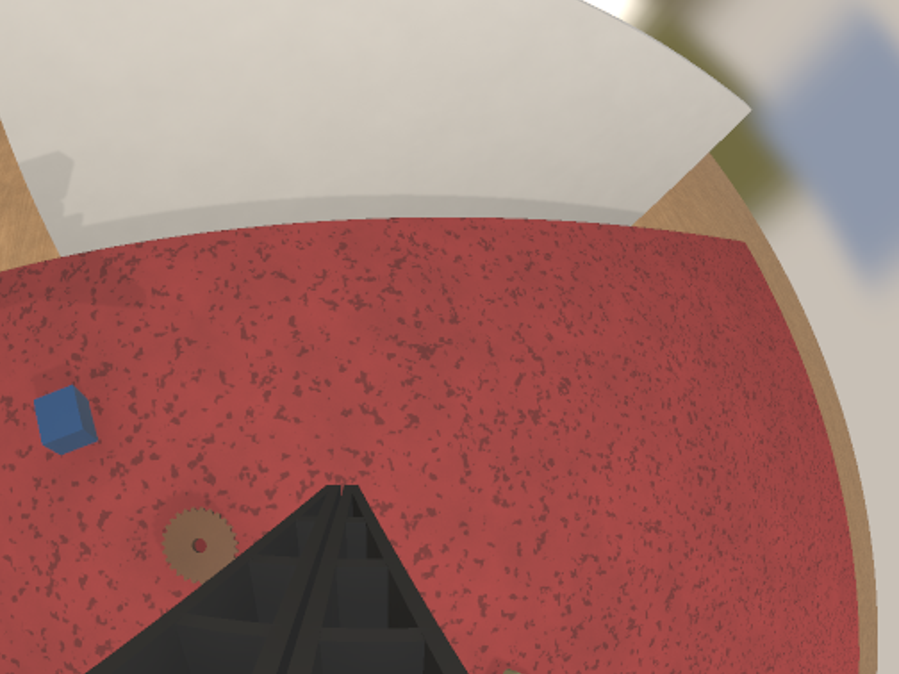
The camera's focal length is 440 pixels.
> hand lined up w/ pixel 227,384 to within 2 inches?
No.
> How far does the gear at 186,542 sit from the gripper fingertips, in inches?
Around 6.3 inches.
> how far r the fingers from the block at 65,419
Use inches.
Around 7.7 inches.
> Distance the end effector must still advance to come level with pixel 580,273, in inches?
Around 12.5 inches.
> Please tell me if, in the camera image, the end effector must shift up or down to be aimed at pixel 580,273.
Up.
